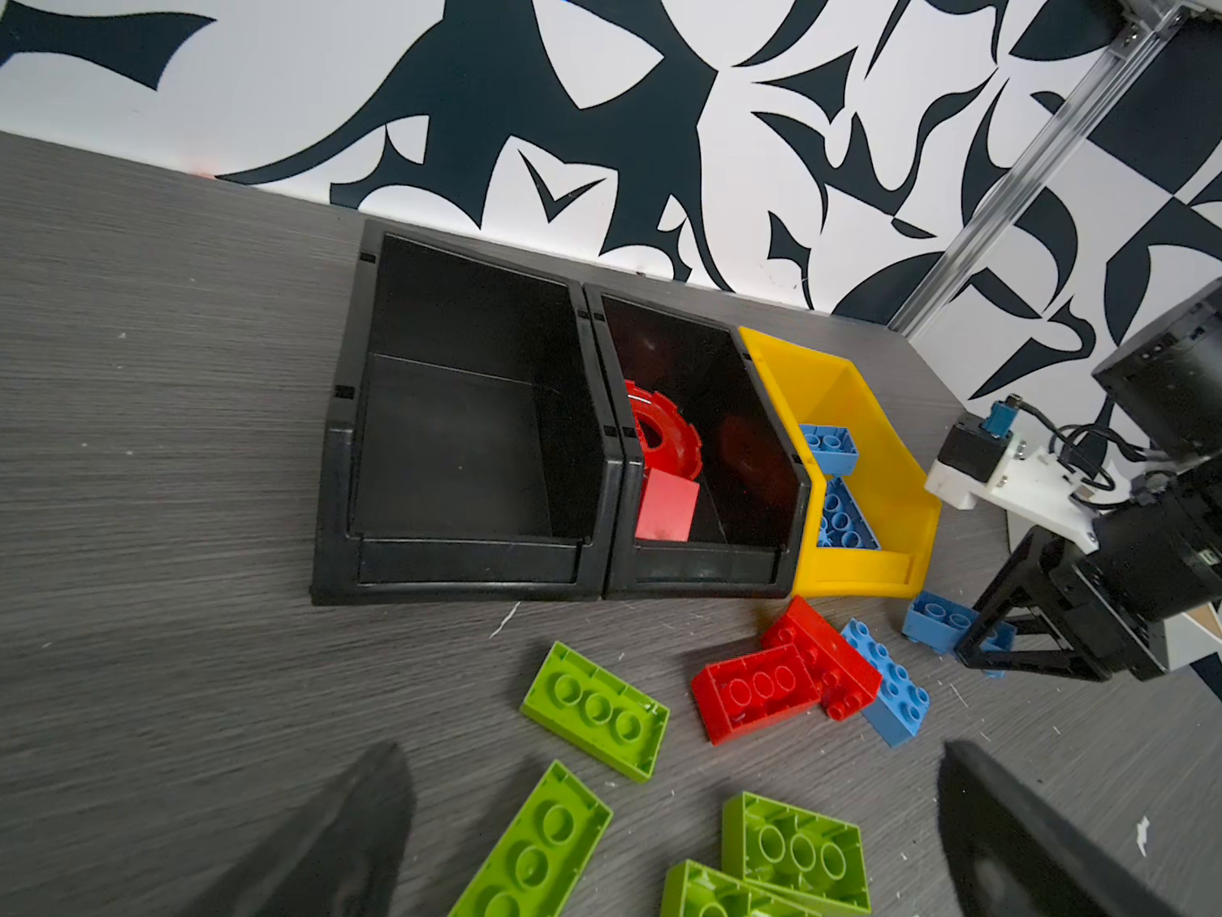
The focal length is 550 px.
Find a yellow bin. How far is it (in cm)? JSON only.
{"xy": [818, 391], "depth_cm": 47.3}
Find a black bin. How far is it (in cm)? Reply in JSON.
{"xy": [472, 438], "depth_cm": 33.2}
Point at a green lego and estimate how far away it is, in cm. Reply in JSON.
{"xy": [510, 905], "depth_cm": 19.3}
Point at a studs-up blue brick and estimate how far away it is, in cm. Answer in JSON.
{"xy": [829, 441], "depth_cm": 41.7}
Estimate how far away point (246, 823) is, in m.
0.185
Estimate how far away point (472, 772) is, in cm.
22.3
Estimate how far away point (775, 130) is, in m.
0.564
